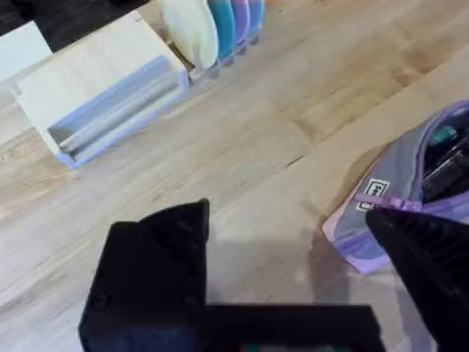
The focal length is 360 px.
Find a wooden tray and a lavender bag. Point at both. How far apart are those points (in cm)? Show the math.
Wooden tray: at (101, 93), depth ~ 42.2 cm
Lavender bag: at (408, 196), depth ~ 33.6 cm
Offset across the image ~ 33.8 cm
Depth offset = 42.2 - 33.6 = 8.6 cm
Straight-line distance = sqrt(offset across the image**2 + depth offset**2) = sqrt(33.8**2 + 8.6**2) = 34.9 cm
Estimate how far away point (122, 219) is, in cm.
42.9
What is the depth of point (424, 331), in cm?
38.5
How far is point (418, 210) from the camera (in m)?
0.324
